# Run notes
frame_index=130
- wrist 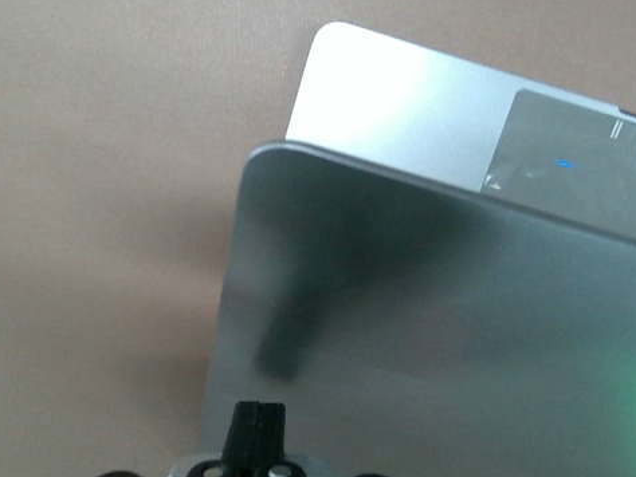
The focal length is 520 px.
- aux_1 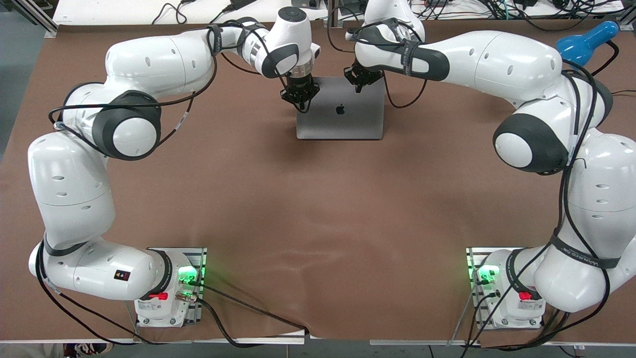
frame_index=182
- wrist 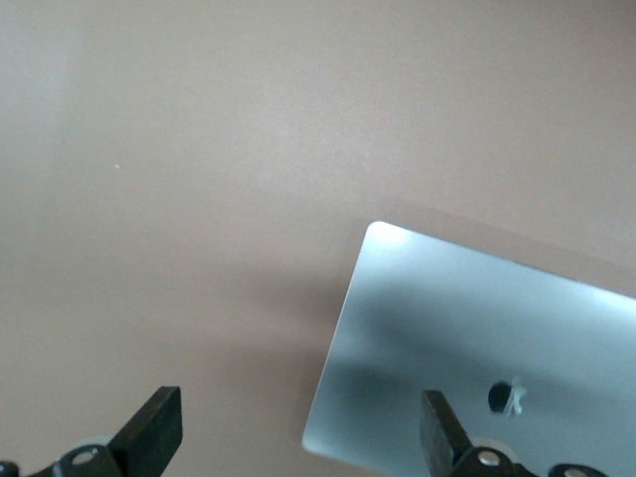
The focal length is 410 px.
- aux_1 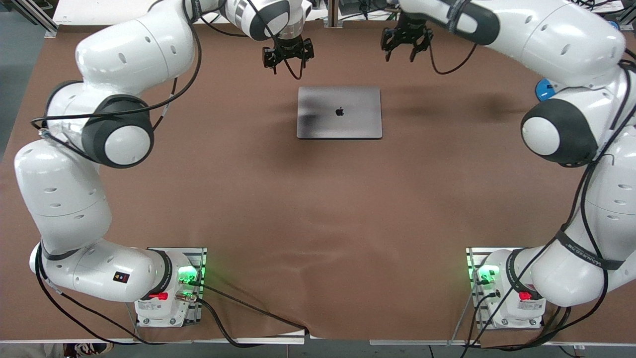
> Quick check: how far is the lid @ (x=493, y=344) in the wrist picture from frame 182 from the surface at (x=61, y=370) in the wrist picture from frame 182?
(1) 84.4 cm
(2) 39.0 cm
2
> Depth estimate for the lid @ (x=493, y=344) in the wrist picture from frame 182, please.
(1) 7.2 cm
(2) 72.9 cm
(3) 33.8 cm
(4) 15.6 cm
3
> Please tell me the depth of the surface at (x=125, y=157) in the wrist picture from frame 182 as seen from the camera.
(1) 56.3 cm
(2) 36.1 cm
2
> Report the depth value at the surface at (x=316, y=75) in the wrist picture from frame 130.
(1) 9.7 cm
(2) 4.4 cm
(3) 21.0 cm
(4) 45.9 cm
3
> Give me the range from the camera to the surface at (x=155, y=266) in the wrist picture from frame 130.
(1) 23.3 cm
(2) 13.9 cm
1
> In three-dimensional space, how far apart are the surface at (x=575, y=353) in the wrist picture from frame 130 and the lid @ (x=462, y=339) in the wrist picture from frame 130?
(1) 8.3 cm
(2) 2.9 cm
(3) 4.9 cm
3
